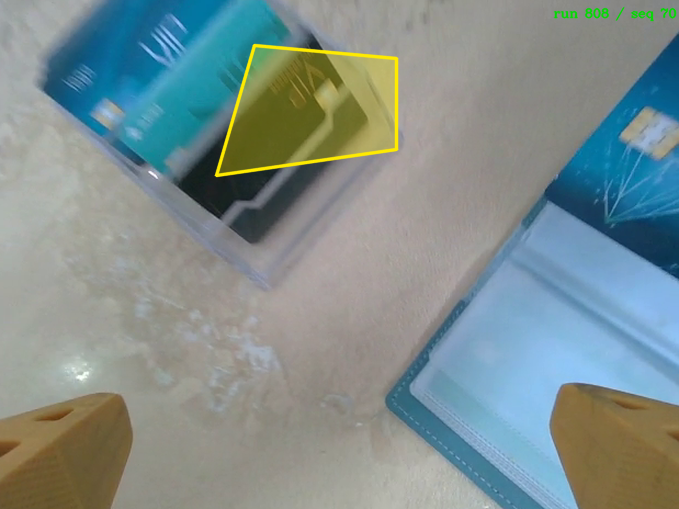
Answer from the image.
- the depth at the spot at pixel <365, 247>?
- The spot at pixel <365, 247> sits about 0.211 m away.
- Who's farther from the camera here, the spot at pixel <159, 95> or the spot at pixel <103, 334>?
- That would be the spot at pixel <103, 334>.
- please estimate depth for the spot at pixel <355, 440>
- Roughly 0.191 m from the viewpoint.
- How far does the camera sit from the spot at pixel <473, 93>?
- 0.218 m.
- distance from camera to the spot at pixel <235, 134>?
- The camera is 0.181 m from the spot at pixel <235, 134>.
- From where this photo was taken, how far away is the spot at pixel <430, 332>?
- Approximately 0.196 m.
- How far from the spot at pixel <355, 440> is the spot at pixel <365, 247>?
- 0.089 m or so.
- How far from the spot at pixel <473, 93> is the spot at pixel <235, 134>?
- Around 0.122 m, point to point.
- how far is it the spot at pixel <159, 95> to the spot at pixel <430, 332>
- Somewhere around 0.161 m.
